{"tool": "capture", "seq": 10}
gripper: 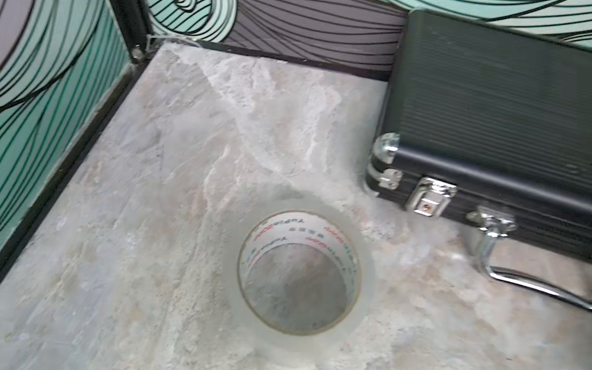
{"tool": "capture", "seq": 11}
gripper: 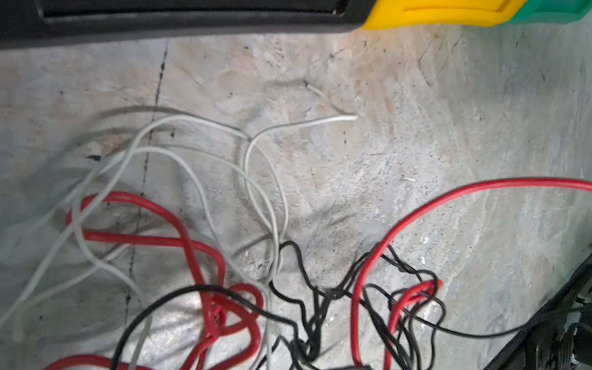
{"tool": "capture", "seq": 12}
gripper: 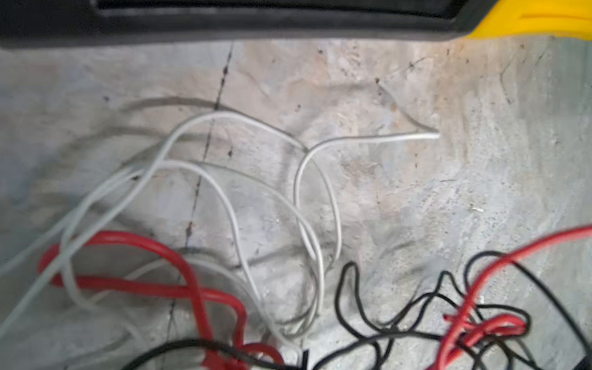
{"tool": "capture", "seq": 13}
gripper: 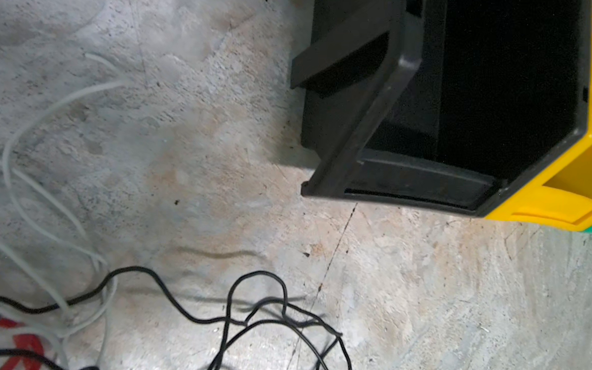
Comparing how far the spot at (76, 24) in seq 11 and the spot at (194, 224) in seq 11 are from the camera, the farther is the spot at (194, 224) in seq 11.
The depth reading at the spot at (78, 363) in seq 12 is 8.7 cm.
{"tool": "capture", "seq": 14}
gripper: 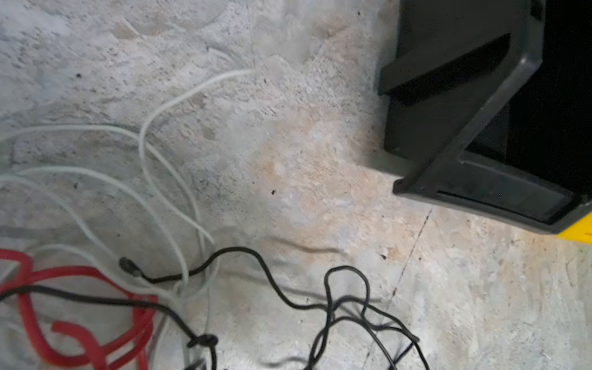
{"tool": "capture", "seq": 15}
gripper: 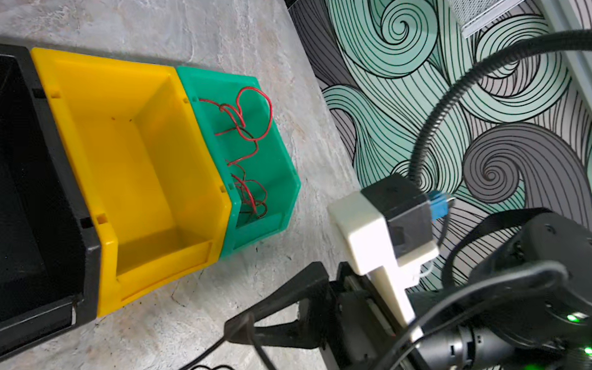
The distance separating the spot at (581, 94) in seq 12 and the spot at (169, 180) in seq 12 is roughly 26.9 cm.
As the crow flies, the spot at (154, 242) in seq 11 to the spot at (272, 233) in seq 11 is 5.1 cm.
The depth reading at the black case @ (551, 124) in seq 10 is 27.3 cm.
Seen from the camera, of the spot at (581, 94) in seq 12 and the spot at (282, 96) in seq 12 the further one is the spot at (581, 94) in seq 12.
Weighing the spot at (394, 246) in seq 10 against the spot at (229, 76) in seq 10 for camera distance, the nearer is the spot at (394, 246) in seq 10.
